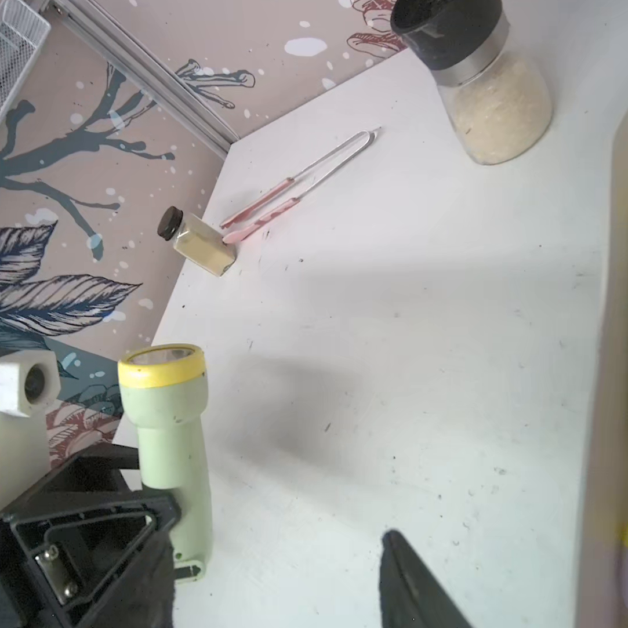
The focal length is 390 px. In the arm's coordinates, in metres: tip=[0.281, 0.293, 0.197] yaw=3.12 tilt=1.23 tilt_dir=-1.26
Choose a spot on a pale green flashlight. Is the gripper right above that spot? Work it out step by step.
Pale green flashlight: at (161, 373)
Going straight down, the gripper lands at: (522, 598)
Offset right in the image ≈ -0.083 m
Offset up in the image ≈ 0.080 m
Image right, in the arm's axes = (cos(yaw), sin(yaw)) = (cos(3.12), sin(3.12)) = (-1.000, 0.022)
Image up, in the arm's axes = (-sin(yaw), cos(yaw)) = (-0.022, -1.000)
Move = offset right × image right + offset up × image up = -0.083 × (-1.000, 0.022) + 0.080 × (-0.022, -1.000) = (0.081, -0.082) m
New position = tip + move = (0.281, 0.293) + (0.081, -0.082) = (0.362, 0.211) m
Length of the move = √(0.081² + (-0.082)²) = 0.115 m
Lined up (within 0.02 m)? 0.115 ≥ 0.02, so no
